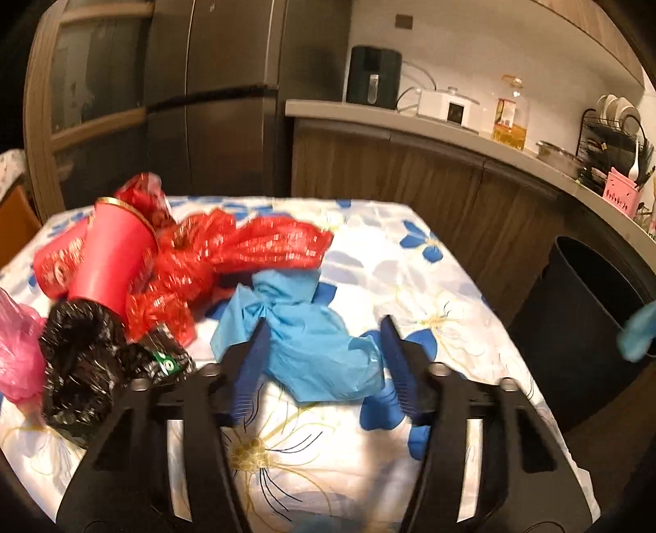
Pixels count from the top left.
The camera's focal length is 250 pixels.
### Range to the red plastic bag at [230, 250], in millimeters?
Roughly 156 millimeters.

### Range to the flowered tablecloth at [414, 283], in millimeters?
Roughly 245 millimeters.

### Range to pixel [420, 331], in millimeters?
Roughly 184 millimeters.

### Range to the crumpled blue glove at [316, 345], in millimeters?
Roughly 124 millimeters.

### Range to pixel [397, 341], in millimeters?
Roughly 97 millimeters.

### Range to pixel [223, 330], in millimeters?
Roughly 140 millimeters.

